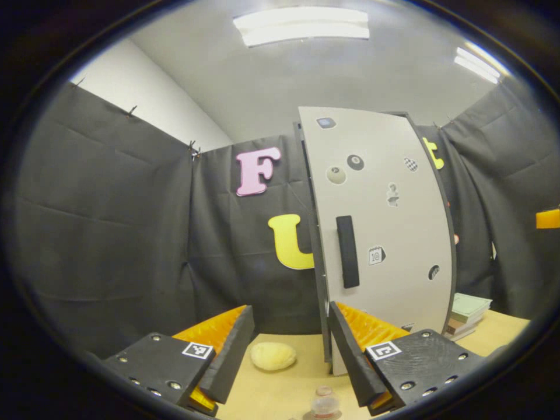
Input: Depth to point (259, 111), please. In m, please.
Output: 2.403 m
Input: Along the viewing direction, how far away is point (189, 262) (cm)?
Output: 100.2 cm
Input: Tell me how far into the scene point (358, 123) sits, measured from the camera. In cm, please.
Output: 40.3 cm
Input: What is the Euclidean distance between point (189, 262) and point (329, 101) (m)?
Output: 2.698 m
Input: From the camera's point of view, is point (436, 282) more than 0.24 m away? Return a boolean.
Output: true
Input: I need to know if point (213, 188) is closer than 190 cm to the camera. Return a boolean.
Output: true
